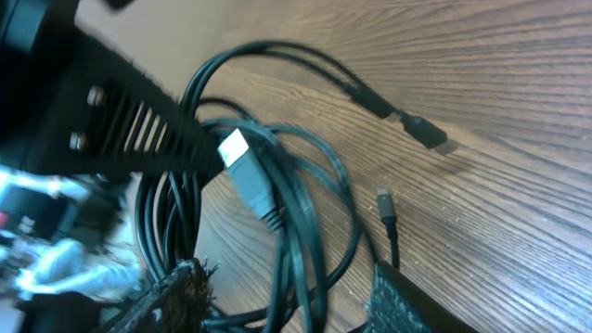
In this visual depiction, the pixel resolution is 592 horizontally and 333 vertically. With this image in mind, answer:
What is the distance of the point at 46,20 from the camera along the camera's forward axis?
0.346ft

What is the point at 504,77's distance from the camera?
0.755 ft

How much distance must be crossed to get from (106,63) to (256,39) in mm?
540

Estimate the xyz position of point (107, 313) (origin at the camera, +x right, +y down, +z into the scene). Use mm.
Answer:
(-220, 172, 348)

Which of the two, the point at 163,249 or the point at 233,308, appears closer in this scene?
the point at 163,249

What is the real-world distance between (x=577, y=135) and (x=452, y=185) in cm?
7.7

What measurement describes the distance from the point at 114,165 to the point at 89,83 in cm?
3.6

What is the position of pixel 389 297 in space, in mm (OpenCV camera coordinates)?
(24, 34, 78)

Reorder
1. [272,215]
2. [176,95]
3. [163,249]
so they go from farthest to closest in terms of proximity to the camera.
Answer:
[176,95] > [163,249] > [272,215]

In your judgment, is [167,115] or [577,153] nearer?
[167,115]

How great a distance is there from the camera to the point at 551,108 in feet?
0.658

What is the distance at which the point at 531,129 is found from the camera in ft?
0.668

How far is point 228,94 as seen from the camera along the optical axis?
1.980 feet

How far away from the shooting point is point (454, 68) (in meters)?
0.265

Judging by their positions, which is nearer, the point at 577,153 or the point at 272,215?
the point at 272,215

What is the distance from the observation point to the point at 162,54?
0.780m

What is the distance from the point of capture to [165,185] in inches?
6.13

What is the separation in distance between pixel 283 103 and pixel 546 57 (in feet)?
0.985

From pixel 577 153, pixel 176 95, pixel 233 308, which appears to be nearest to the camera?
pixel 577 153

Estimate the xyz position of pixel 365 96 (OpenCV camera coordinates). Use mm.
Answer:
(37, -38, 161)

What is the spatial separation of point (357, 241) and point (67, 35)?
23.3 centimetres

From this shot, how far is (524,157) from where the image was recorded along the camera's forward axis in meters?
0.200

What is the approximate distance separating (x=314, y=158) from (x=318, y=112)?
65 mm
